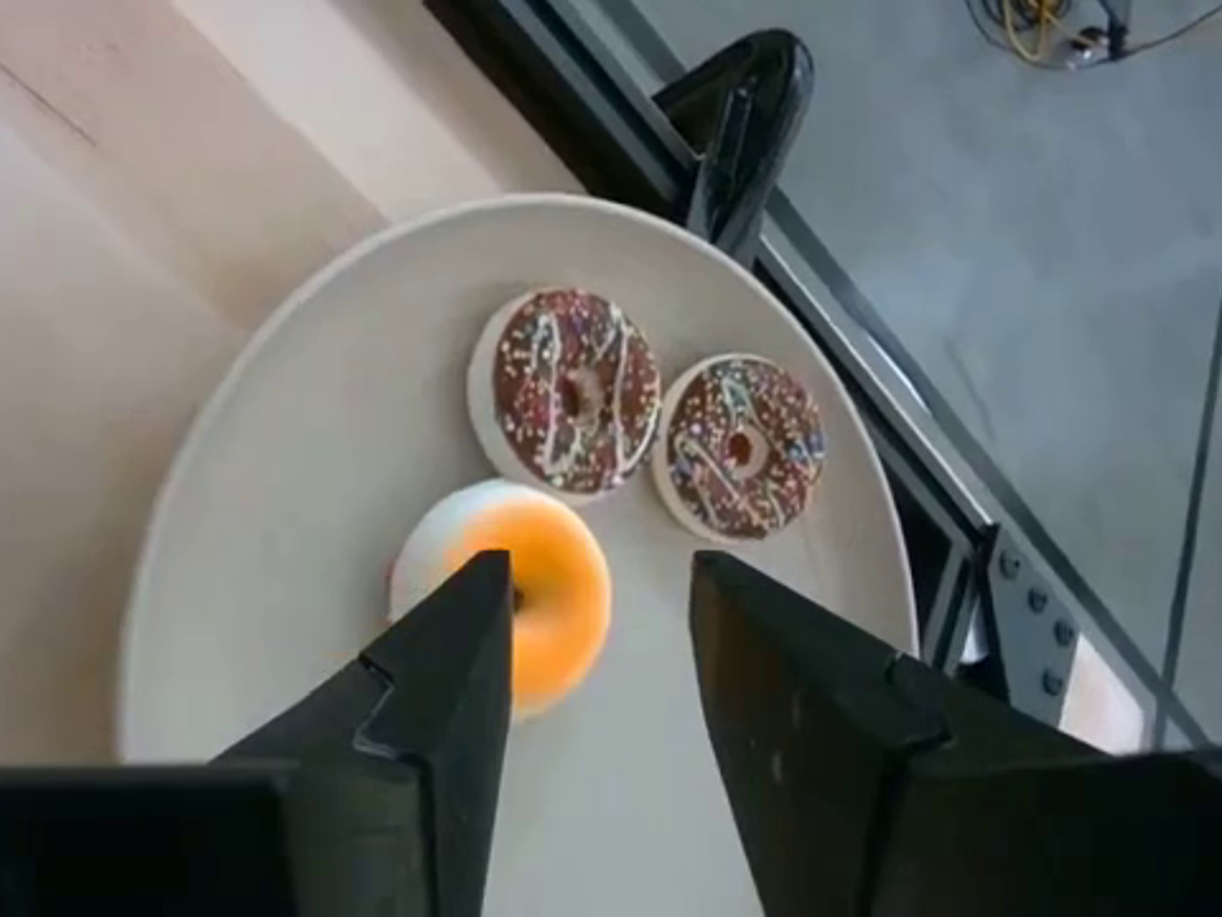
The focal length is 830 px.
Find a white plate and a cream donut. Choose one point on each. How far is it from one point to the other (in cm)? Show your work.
White plate: at (332, 444), depth ≈ 16.5 cm
Cream donut: at (563, 385), depth ≈ 18.3 cm
Gap in the image plane ≈ 4.8 cm
Depth gap = 18.3 − 16.5 = 1.8 cm
Total distance = √(gap in the image plane² + depth gap²) = √(4.8² + 1.8²) = 5.1 cm
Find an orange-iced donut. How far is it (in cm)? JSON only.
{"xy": [490, 518], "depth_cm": 16.7}
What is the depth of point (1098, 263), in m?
2.420
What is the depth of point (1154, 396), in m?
2.514
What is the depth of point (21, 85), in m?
0.152
